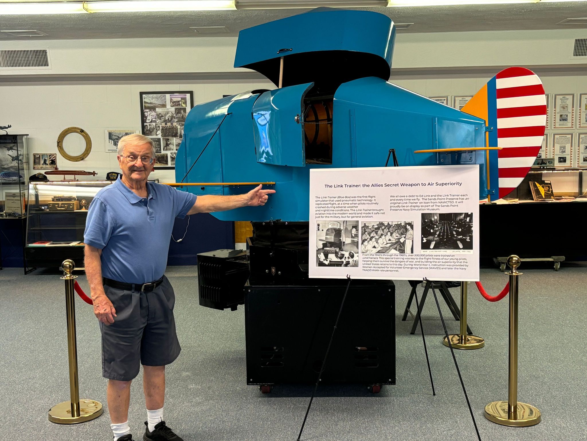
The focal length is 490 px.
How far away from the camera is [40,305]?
5230 mm

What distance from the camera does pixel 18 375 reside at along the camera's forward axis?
3434 millimetres

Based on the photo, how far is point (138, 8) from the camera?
19.1ft

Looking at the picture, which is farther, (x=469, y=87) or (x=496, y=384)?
(x=469, y=87)

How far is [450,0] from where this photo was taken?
5.68m

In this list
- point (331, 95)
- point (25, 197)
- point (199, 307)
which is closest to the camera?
point (331, 95)

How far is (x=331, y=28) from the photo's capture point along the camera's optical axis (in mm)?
3086

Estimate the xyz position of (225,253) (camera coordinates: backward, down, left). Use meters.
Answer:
(-3.88, 0.26, 0.54)

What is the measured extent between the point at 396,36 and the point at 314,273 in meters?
5.49

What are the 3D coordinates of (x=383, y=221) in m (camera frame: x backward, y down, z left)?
(-2.56, 0.00, -0.47)

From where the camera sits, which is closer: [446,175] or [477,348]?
[446,175]

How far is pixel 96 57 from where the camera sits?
23.4 feet

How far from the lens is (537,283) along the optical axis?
5961mm

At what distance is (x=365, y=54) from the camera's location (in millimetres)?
3297

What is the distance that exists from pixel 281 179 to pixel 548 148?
19.1 feet

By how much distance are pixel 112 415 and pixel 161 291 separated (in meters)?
0.64

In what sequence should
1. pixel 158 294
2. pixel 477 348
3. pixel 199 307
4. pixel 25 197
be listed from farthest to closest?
1. pixel 25 197
2. pixel 199 307
3. pixel 477 348
4. pixel 158 294

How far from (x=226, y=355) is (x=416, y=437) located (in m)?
1.68

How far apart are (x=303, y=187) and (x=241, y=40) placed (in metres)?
1.23

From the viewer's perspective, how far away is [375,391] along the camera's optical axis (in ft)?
9.99

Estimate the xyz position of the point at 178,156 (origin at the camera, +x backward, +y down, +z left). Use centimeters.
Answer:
(-367, -48, 86)

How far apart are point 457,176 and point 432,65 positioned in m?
5.15

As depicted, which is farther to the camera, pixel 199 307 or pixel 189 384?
pixel 199 307
